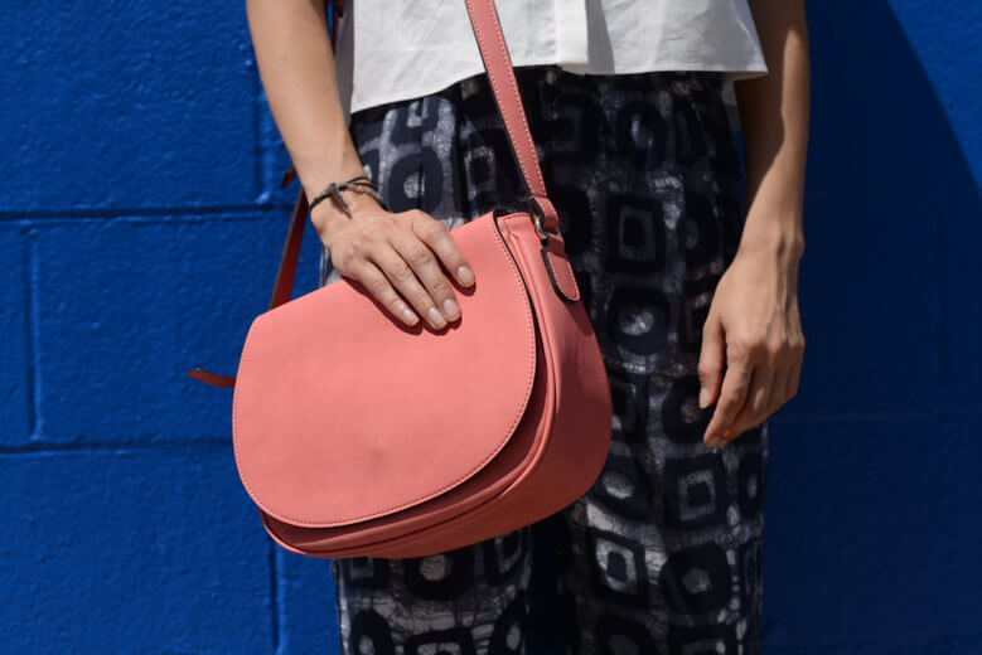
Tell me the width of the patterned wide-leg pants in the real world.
0.38 m
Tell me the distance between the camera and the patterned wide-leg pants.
1.26 m
